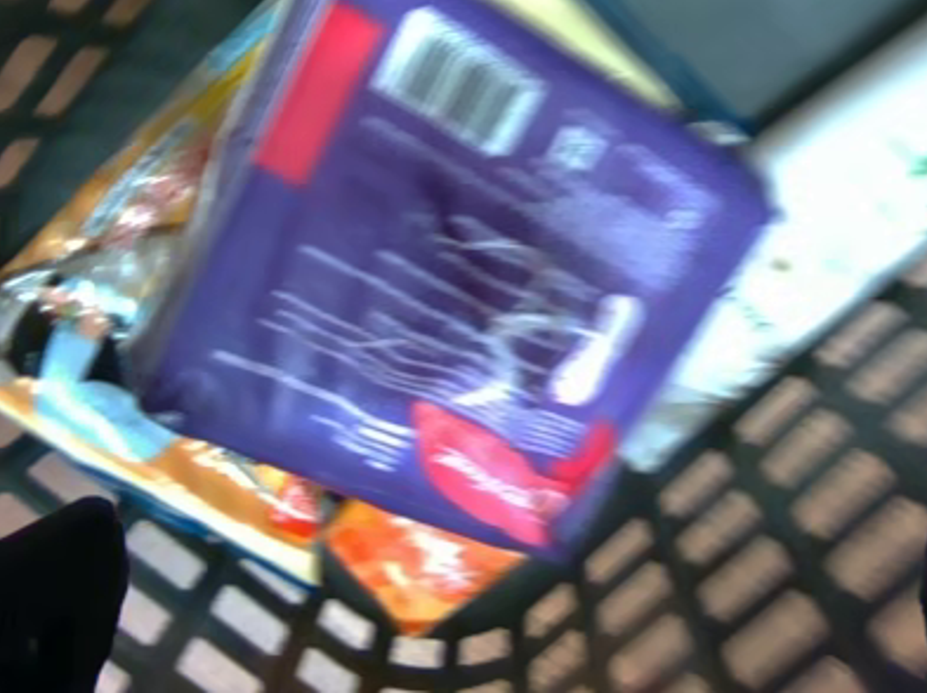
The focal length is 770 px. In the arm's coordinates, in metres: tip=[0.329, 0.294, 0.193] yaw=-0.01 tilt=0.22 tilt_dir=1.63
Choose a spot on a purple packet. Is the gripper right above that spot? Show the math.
Purple packet: at (480, 232)
Spot straight below the gripper: (514, 322)
Gap right in the image ~ -0.008 m
Gap up in the image ~ 0.022 m
Image right, in the arm's axes = (cos(yaw), sin(yaw)) = (cos(-0.01), sin(-0.01)) = (1.000, -0.010)
Image up, in the arm's axes = (-sin(yaw), cos(yaw)) = (0.010, 1.000)
Move = gap right * image right + gap up * image up = -0.008 * (1.000, -0.010) + 0.022 * (0.010, 1.000) = (-0.008, 0.022) m
New position = tip + move = (0.329, 0.294) + (-0.008, 0.022) = (0.321, 0.316) m
Distance to move = sqrt((-0.008)**2 + 0.022**2) = 0.023 m
Lined up (within 0.02 m)? 0.023 >= 0.02, so no
